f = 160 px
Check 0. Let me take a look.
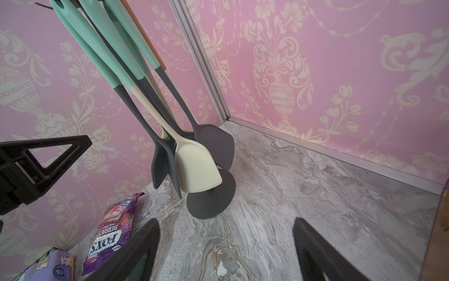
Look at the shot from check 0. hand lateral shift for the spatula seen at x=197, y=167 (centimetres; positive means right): -5.3
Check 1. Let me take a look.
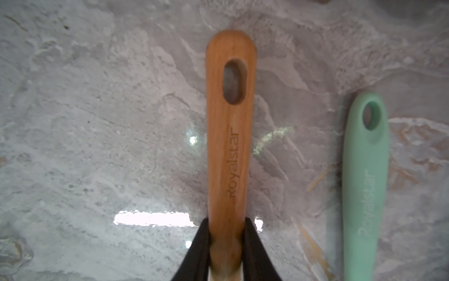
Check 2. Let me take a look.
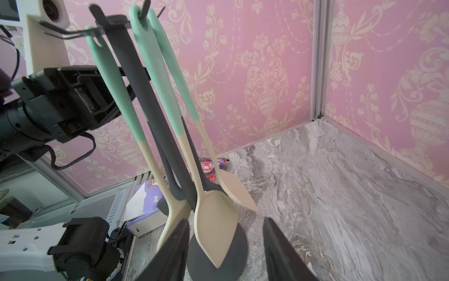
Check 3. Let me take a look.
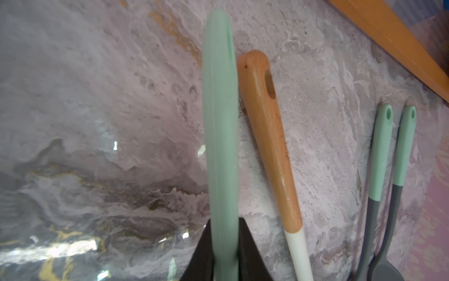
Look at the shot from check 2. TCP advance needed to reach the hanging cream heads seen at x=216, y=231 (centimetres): 10.0
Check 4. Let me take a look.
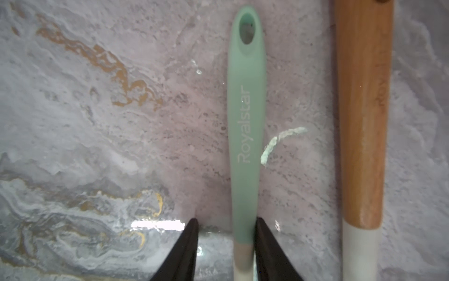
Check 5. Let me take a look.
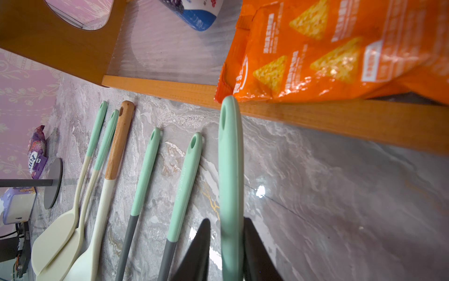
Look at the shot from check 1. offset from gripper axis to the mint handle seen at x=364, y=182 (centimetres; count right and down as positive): (7.2, -3.2)
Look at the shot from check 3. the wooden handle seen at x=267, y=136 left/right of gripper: right
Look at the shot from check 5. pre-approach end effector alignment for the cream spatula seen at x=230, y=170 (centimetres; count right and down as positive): (0.2, -4.1)
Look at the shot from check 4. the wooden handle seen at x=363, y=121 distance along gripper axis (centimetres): 0.8
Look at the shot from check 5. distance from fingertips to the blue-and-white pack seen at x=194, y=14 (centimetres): 17.8
